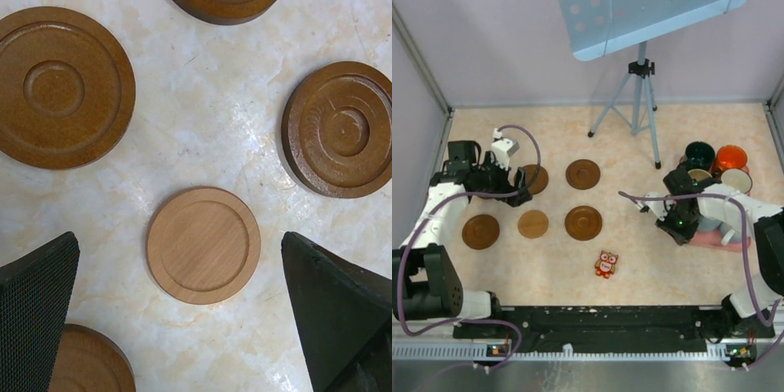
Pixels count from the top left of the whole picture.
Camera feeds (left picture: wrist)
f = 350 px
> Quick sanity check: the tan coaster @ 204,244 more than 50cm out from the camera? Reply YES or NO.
NO
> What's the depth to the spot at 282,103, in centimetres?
28.4cm
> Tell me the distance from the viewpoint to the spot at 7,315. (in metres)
0.086m
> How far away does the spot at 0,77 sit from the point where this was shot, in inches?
8.9in
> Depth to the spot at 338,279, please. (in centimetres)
9.8cm
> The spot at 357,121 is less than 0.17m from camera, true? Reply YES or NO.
NO
